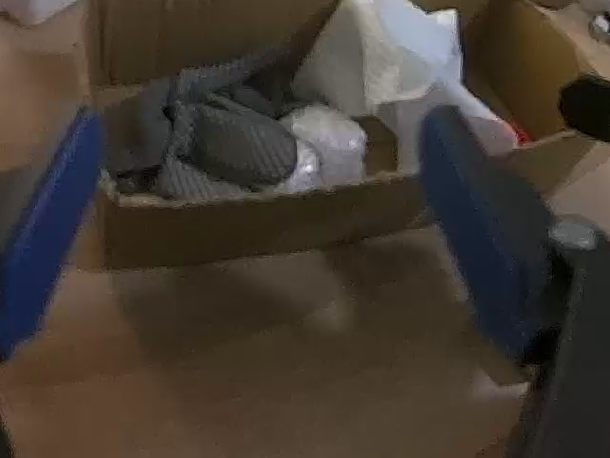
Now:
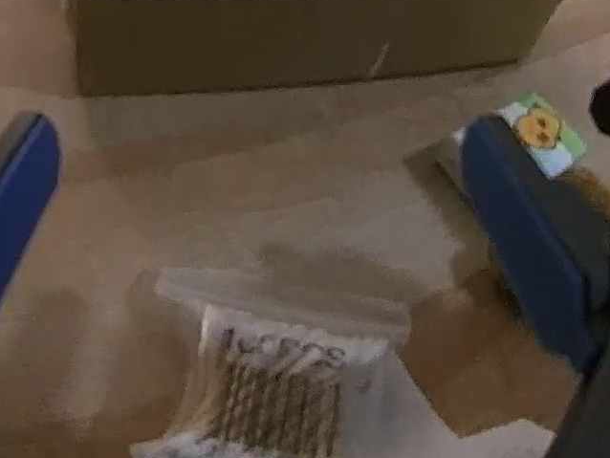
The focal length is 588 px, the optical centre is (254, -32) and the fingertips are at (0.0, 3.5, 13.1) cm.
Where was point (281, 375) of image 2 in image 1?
out of view
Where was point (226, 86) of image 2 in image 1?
[262, 255]
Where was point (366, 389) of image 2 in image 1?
out of view
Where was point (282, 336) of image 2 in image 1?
out of view
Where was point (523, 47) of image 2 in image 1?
[559, 177]
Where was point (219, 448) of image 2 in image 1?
out of view
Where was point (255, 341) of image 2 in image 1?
out of view
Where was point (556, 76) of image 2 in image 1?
[588, 199]
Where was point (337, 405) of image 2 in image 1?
out of view
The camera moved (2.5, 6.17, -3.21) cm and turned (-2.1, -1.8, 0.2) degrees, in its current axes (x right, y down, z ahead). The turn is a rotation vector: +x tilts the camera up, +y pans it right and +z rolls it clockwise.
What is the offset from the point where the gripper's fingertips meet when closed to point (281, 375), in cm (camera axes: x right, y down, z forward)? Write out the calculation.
In image 1: out of view, so can't triangulate
Depth by eye ≈ 14.0 cm
Right of the camera ≈ 0.8 cm
Down from the camera ≈ 11.8 cm
Offset = (right, down, depth) - fingertips = (0.8, 11.8, 14.0) - (0.0, 3.5, 13.1) = (0.8, 8.3, 0.9) cm
Between the fingers? no
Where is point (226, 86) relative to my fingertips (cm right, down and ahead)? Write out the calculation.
In image 1: (262, 255)
Lens distortion: too large to triangulate
Depth by eye ≈ 27.3 cm
Right of the camera = (x - centre x) * depth / focal length = (226 - 254) * 27.3 / 588 = -1.3 cm
Down from the camera = (y - centre y) * depth / focal length = (86 - (-32)) * 27.3 / 588 = 5.5 cm
Offset = (right, down, depth) - fingertips = (-1.3, 5.5, 27.3) - (0.0, 3.5, 13.1) = (-1.3, 2.0, 14.2) cm
Between the fingers? no
